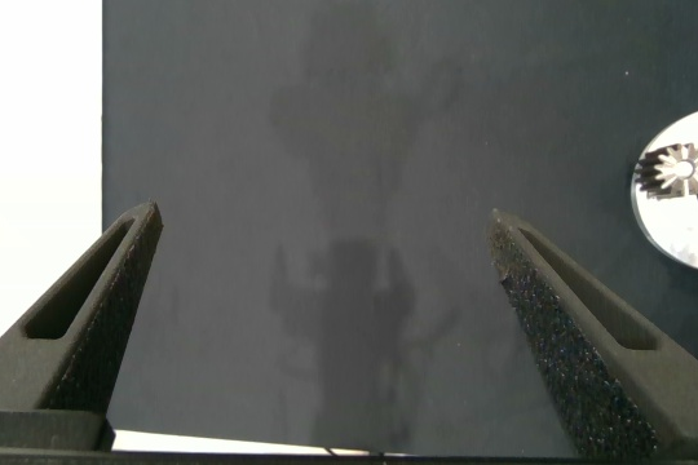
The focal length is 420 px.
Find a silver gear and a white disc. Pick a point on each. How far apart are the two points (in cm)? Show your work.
Silver gear: at (675, 171), depth ≈ 34.8 cm
White disc: at (692, 222), depth ≈ 35.8 cm
Offset in the image plane ≈ 4.9 cm
Depth offset = 35.8 − 34.8 = 1.0 cm
Straight-line distance = √(offset in the image plane² + depth offset²) = √(4.9² + 1.0²) = 5.0 cm
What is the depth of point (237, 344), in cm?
42.9
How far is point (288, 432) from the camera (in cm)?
42.2
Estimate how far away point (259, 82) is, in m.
0.42
